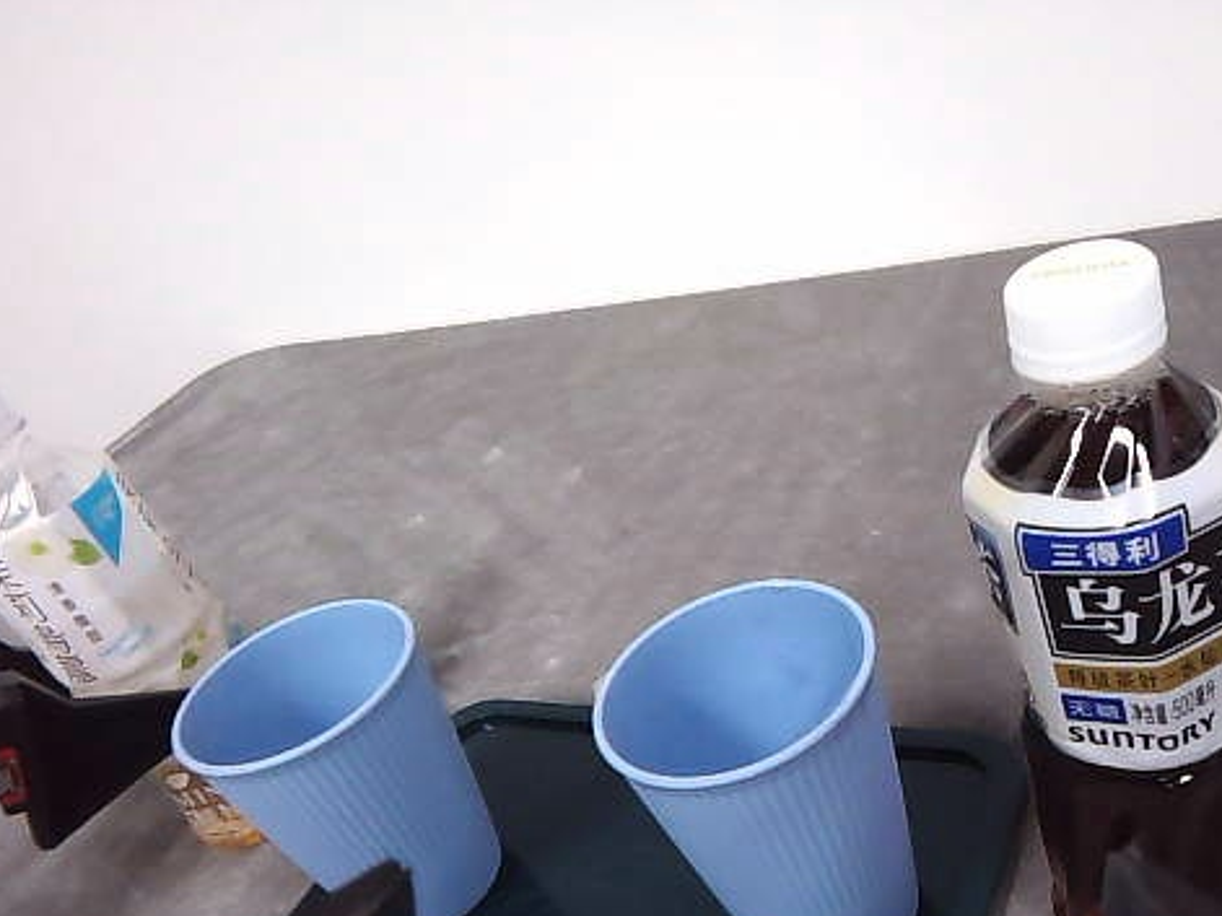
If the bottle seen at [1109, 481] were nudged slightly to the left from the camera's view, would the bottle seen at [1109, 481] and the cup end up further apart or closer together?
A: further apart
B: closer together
B
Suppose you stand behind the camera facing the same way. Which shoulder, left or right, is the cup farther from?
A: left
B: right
B
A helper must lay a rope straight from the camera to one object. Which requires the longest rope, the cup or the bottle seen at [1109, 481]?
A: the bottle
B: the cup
B
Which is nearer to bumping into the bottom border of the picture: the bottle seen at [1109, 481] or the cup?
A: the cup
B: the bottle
A
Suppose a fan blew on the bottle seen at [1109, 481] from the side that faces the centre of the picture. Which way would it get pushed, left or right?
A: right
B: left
A
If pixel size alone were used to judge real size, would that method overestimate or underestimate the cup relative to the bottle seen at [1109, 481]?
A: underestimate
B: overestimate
A
